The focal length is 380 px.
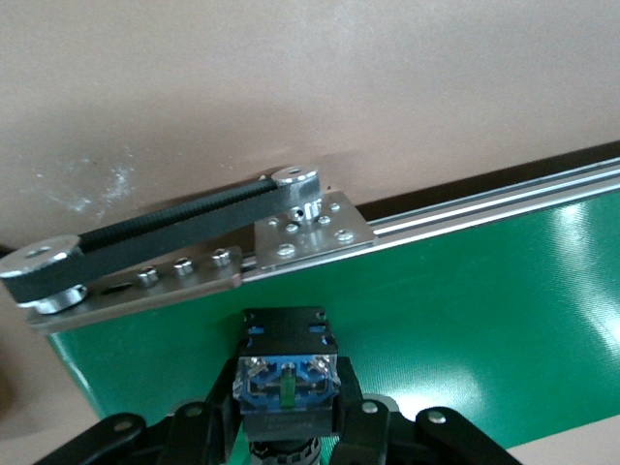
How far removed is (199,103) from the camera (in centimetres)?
17.8

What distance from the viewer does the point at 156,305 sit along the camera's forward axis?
0.464 feet

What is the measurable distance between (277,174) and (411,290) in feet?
0.261

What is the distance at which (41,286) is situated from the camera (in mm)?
132

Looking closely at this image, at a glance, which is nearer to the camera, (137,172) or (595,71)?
(137,172)

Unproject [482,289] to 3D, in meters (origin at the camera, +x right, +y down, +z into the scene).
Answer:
(0.075, 0.023, 0.164)

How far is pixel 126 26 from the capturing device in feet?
0.528

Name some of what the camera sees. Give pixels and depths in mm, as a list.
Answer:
- black-and-blue push-button [287,374]: 126 mm

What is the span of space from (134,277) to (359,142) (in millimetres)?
127

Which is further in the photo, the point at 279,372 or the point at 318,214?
the point at 318,214

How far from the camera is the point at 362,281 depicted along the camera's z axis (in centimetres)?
15.2

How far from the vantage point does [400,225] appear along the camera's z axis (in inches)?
6.30

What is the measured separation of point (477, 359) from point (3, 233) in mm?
242

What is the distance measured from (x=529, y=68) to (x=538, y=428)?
199 mm

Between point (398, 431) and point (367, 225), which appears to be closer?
point (398, 431)

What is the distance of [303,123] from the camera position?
191 millimetres

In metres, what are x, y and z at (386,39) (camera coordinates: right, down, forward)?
(0.035, -0.096, 0.181)

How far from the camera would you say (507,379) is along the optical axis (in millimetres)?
190
